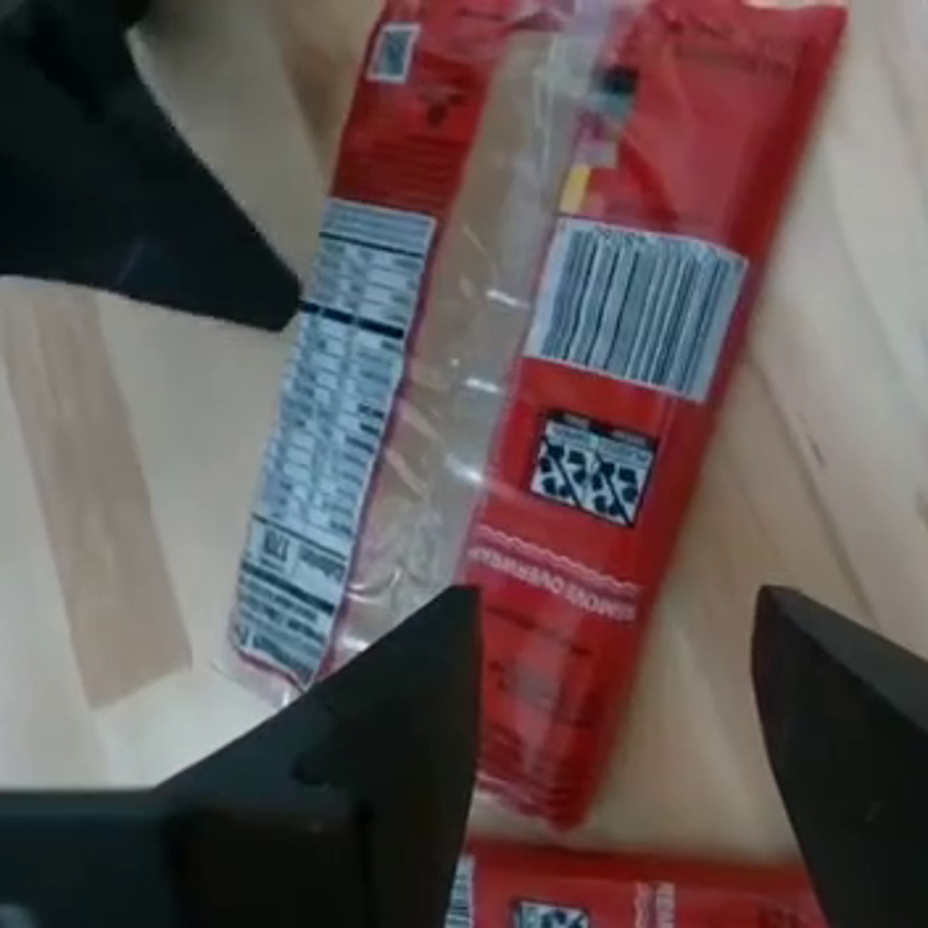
Right now, the red popcorn packet @ x=539, y=897 is 86 millimetres from the gripper tips.
To line the gripper up with the popcorn bag @ x=573, y=135 in its own frame, it must move 60 millimetres up.
Lining my fingers up with the popcorn bag @ x=573, y=135 takes a sideways move of 3 millimetres to the left.
The remaining forward travel before the fingers are even with the popcorn bag @ x=573, y=135 is 84 millimetres.
